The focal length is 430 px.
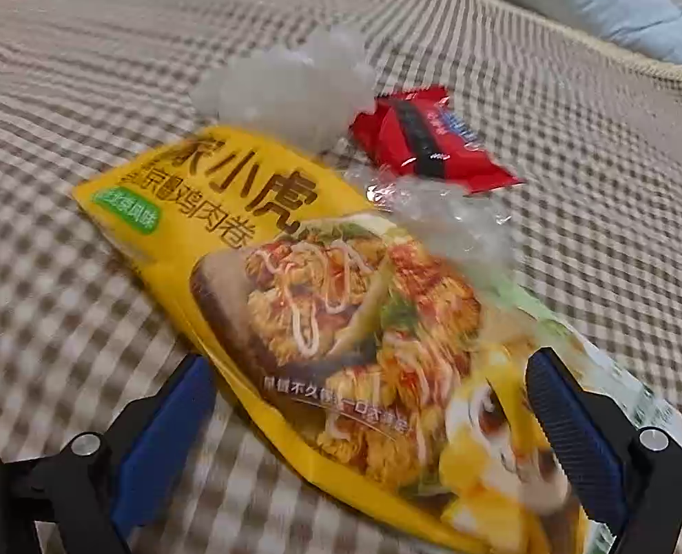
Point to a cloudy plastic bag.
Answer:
(292, 91)

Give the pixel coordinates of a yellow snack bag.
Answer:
(319, 305)

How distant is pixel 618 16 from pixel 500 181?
67.9 centimetres

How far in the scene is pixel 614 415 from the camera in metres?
0.075

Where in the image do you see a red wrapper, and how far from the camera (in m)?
(430, 140), 0.179 m

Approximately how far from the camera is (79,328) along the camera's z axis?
0.114 metres

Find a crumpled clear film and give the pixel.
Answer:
[443, 216]

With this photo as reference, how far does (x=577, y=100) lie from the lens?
33.7 cm

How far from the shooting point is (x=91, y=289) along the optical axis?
12.3cm

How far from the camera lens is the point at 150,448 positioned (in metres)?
0.076

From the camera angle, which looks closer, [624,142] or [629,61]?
[624,142]

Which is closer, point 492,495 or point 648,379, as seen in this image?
point 492,495

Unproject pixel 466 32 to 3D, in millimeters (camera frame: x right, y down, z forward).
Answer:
(131, -257, 382)

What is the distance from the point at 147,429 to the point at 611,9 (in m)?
0.842

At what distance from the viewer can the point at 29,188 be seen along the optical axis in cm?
13.9

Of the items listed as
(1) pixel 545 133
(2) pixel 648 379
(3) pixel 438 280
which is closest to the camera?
(3) pixel 438 280

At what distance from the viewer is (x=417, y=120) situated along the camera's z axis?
7.26 inches

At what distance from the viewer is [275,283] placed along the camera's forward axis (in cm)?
11.4

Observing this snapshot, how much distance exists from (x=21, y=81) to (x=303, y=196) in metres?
0.237

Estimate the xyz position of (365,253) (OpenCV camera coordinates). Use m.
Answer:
(0.007, -0.007, 0.121)
